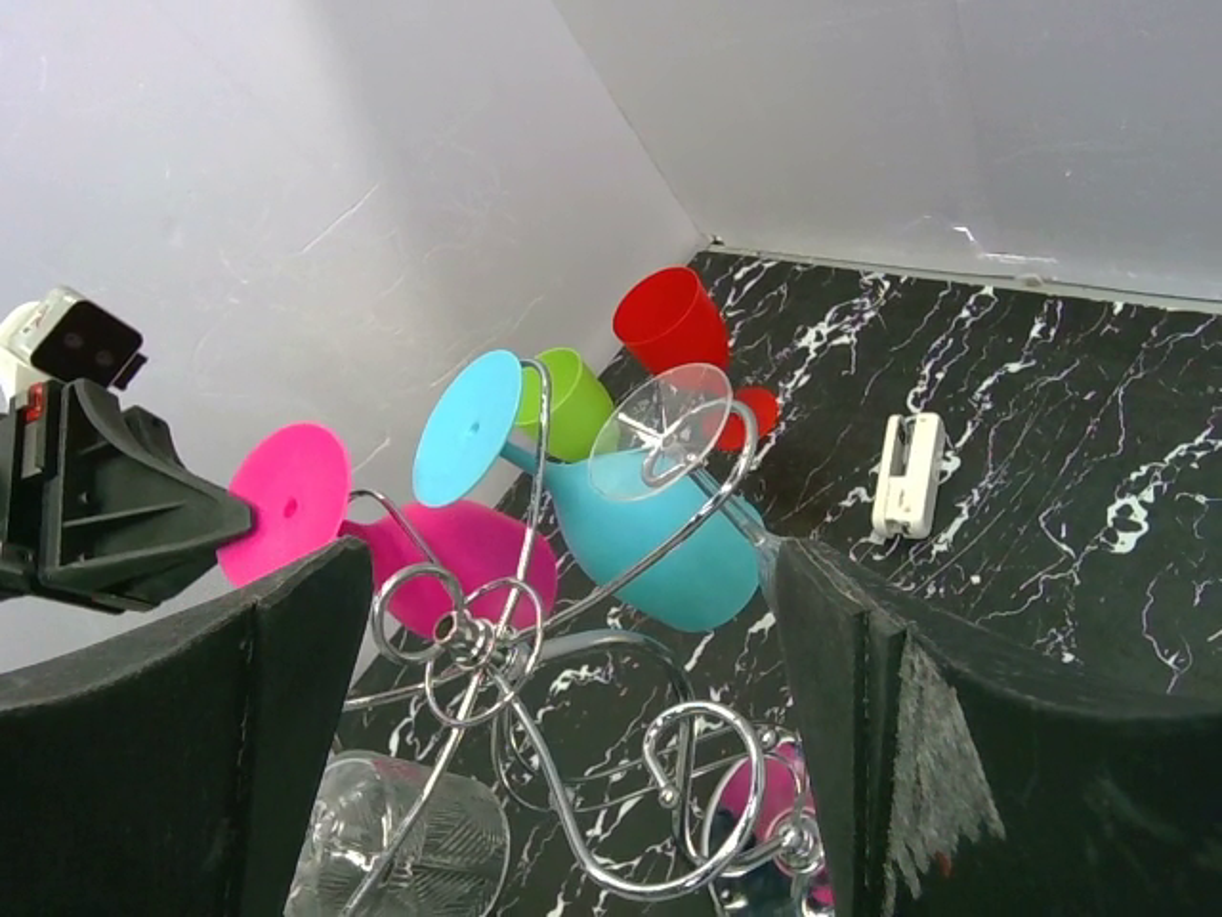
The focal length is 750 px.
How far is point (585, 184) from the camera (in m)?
0.84
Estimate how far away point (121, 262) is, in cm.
61.7
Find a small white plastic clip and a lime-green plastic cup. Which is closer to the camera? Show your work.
Small white plastic clip: pixel (905, 497), depth ≈ 54.8 cm
Lime-green plastic cup: pixel (583, 405), depth ≈ 62.9 cm
Depths: 54.8 < 62.9
Closer to the camera: small white plastic clip
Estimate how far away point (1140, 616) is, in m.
0.45
